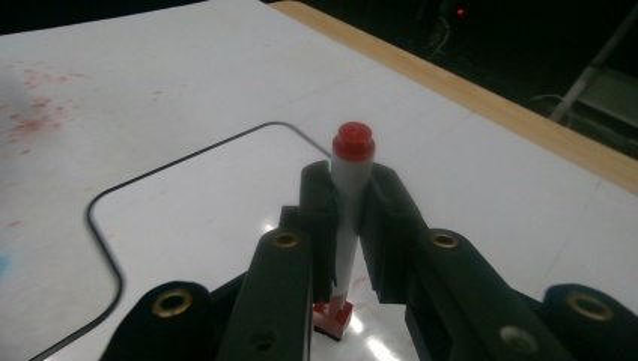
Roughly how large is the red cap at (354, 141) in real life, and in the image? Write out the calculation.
Actual size ≈ 1.1 cm
Edge pixels: (333, 141), (373, 141)
Size in pixels = 373 - 333 = 40 px
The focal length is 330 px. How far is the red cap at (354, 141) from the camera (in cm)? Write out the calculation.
Distance = focal length · actual size / size in pixels = 330 · 1.1 / 40 = 9.1 cm
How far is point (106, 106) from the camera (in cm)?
28.0
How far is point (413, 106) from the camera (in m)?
0.33
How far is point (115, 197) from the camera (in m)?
0.21
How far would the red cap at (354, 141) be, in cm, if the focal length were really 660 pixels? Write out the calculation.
Distance = focal length · actual size / size in pixels = 660 · 1.1 / 40 = 18.2 cm
